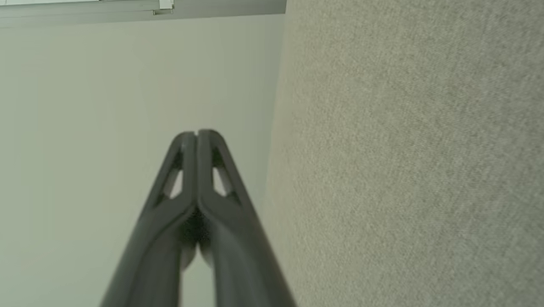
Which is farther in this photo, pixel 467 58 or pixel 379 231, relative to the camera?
pixel 379 231

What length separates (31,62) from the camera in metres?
0.697

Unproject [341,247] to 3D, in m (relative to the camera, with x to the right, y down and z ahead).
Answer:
(0.047, 0.065, 0.316)

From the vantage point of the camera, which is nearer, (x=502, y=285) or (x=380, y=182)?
(x=502, y=285)

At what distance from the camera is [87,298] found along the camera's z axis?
3.644ft

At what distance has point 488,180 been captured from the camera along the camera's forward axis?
0.186m

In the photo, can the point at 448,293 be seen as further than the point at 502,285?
Yes

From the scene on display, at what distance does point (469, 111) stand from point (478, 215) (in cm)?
4.3

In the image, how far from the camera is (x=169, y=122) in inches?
33.35

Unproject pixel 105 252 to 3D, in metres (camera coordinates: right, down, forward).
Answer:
(-0.419, 0.254, 1.023)

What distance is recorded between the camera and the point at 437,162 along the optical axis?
213mm

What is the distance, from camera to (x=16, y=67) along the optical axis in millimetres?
694

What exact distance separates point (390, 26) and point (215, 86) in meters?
0.617

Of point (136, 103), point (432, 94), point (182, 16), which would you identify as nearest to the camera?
point (432, 94)

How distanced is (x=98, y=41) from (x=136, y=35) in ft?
0.236

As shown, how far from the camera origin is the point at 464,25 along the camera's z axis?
7.38 inches

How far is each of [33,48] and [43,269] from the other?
611 mm

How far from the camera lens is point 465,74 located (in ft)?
0.623

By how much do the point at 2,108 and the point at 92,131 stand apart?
0.185 m

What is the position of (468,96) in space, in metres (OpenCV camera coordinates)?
(0.080, -0.024, 0.191)

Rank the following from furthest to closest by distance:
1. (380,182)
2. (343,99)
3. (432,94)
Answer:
(343,99) > (380,182) > (432,94)

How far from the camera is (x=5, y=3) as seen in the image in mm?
630

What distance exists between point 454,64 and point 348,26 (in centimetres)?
9.9
